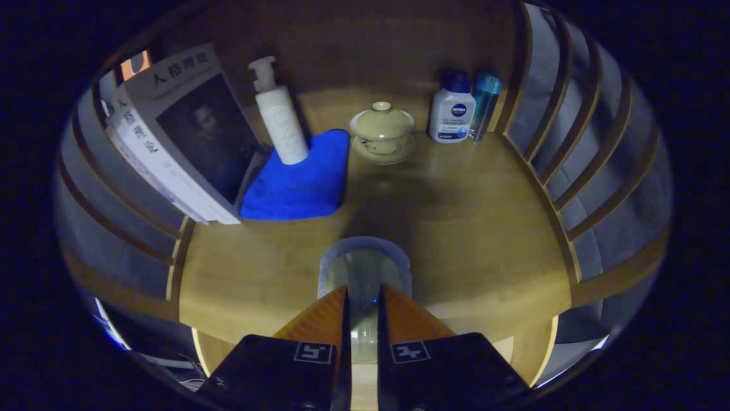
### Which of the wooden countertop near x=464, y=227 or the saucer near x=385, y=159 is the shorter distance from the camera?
The wooden countertop

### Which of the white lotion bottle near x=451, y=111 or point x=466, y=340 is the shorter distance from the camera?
Point x=466, y=340

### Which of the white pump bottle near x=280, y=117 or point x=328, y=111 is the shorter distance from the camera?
The white pump bottle near x=280, y=117

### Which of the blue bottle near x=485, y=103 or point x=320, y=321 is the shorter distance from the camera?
Point x=320, y=321

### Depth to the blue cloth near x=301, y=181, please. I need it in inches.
Approximately 9.6 inches

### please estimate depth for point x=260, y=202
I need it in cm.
Approximately 23.1 centimetres

